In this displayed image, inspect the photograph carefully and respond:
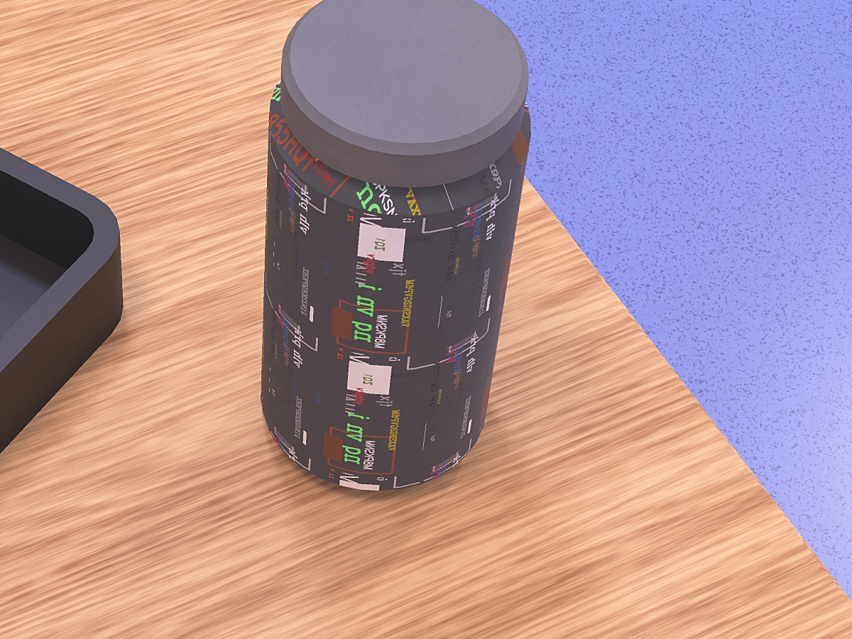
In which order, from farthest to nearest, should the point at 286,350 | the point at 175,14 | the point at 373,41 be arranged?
1. the point at 175,14
2. the point at 286,350
3. the point at 373,41

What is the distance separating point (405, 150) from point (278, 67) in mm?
223

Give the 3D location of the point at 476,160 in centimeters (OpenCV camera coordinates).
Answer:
(1.2, -3.8, 51.9)

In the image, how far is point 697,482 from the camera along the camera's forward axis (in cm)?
62.7

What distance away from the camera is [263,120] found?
2.319 ft

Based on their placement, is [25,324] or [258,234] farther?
[258,234]

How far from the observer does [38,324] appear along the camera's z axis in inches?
23.76

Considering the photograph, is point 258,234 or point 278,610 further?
point 258,234

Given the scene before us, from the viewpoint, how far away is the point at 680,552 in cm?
61.1

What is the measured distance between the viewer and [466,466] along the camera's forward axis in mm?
624

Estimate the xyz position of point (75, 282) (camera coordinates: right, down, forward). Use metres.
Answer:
(-0.099, -0.011, 0.614)

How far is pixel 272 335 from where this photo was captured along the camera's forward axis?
586mm

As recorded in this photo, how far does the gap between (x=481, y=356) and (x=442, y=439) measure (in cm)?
3.0

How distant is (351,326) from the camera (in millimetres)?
556

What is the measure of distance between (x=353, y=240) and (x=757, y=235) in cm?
104.2

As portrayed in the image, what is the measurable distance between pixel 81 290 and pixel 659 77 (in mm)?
1074

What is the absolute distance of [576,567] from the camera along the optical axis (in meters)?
0.605

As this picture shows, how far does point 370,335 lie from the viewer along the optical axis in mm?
557

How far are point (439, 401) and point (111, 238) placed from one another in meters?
0.112

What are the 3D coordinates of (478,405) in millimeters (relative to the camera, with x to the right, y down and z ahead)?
(14, 24, 605)

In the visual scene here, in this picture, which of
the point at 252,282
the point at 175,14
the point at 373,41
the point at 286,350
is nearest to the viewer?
the point at 373,41

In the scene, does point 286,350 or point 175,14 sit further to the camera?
point 175,14

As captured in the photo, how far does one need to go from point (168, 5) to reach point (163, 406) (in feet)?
0.561
